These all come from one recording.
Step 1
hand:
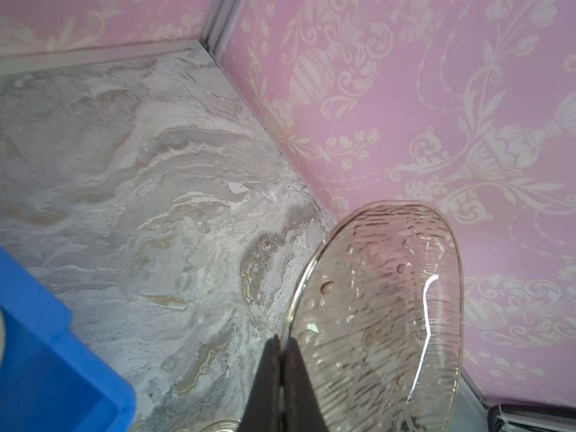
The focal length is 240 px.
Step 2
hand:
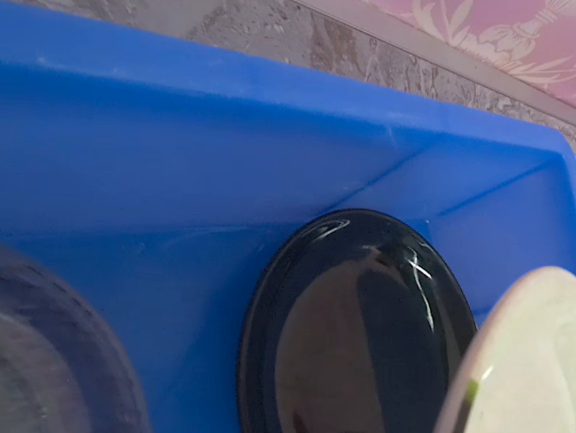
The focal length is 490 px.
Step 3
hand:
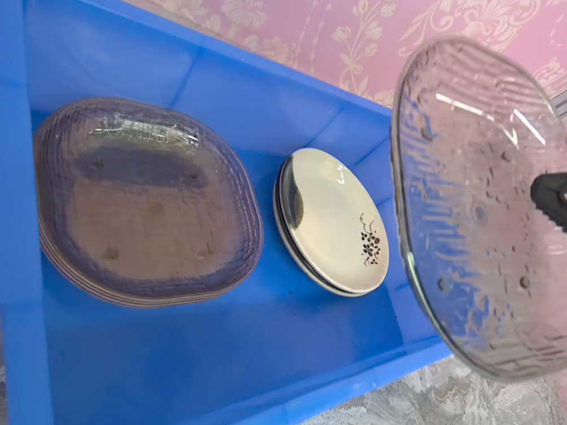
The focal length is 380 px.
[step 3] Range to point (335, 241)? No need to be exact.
Approximately 39 centimeters
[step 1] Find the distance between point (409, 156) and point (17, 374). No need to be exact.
Approximately 54 centimeters
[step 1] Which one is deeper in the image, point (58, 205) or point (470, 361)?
Point (470, 361)
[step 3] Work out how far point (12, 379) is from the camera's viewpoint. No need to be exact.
Approximately 14 centimeters
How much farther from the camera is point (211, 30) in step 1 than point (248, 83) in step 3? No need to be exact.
16 centimeters
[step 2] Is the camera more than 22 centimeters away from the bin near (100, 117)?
No
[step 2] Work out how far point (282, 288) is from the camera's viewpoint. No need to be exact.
Approximately 19 centimeters
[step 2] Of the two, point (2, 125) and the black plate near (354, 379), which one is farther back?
The black plate near (354, 379)
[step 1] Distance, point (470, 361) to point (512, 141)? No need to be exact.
Approximately 49 centimeters
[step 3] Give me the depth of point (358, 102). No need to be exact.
Approximately 37 centimeters
